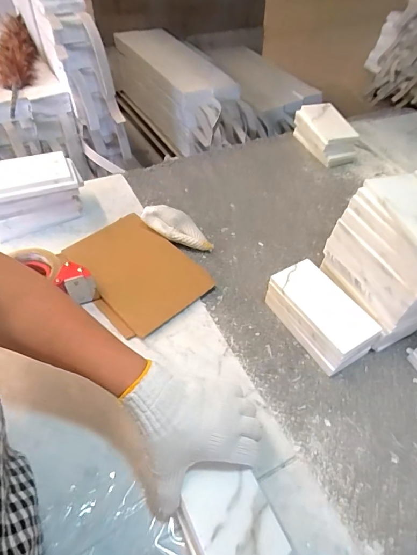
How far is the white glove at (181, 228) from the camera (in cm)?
62.3
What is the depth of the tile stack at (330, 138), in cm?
84.5
